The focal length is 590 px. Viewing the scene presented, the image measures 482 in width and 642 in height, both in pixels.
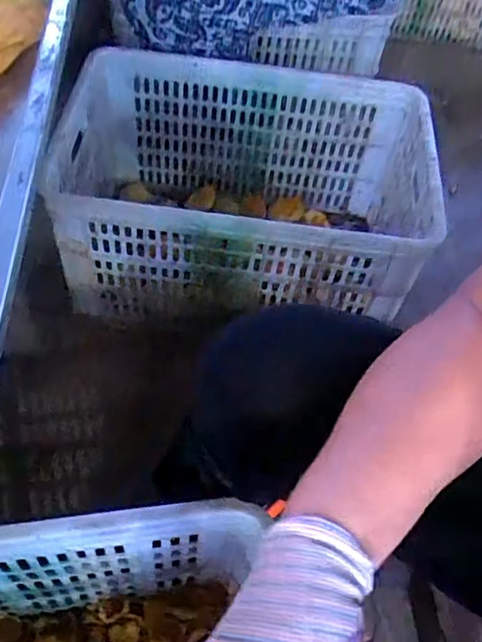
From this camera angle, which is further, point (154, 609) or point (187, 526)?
point (154, 609)

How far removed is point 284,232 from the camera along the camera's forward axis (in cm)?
75.6

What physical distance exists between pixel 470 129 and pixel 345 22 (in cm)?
53.3

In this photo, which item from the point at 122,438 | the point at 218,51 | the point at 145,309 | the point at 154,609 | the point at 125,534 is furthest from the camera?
the point at 218,51

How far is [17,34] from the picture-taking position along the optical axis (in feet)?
2.133

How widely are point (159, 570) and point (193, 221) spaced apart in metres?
0.425

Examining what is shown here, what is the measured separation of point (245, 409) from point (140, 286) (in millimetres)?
518

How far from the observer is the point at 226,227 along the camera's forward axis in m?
0.764

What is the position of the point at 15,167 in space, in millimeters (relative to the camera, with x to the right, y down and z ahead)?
(-194, -132, 507)

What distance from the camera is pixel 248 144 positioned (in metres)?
1.087

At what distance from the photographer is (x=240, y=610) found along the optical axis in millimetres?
248

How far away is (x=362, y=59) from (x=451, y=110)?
0.320 metres

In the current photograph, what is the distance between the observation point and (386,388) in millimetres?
332

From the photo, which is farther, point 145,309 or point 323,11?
point 323,11

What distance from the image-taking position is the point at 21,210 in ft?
1.533

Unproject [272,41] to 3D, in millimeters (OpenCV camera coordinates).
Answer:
(56, -511, 1114)

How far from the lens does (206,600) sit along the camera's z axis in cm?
68.5

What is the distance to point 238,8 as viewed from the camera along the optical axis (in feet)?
3.249

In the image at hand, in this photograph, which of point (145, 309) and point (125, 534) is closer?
point (125, 534)

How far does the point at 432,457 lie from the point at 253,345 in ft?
0.516

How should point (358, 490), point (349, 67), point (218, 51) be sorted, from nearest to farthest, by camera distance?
1. point (358, 490)
2. point (218, 51)
3. point (349, 67)

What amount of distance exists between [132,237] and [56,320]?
0.262m

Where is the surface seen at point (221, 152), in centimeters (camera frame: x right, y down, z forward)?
(-3.7, -31.2, 111.1)
